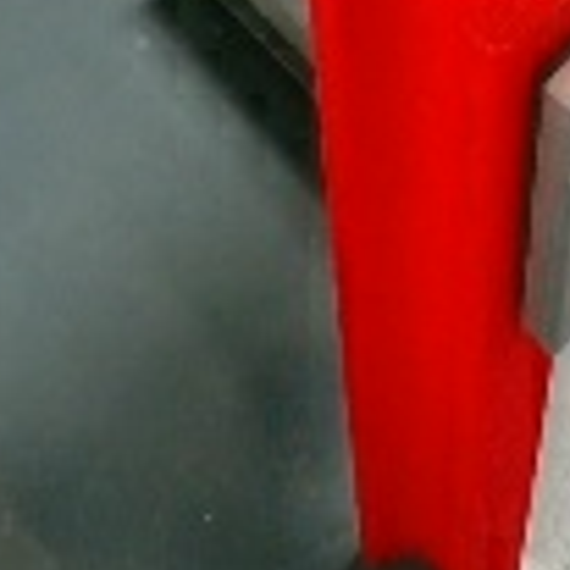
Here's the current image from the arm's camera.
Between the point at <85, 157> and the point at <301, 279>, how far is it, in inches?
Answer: about 3.4 in
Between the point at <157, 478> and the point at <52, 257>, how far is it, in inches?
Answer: about 2.9 in
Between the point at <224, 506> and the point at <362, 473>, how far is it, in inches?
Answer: about 1.9 in
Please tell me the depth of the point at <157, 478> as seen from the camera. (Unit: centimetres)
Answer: about 25.2 cm
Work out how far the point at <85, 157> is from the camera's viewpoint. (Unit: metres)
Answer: about 0.313 m
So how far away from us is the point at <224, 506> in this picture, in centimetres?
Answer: about 24.6 cm
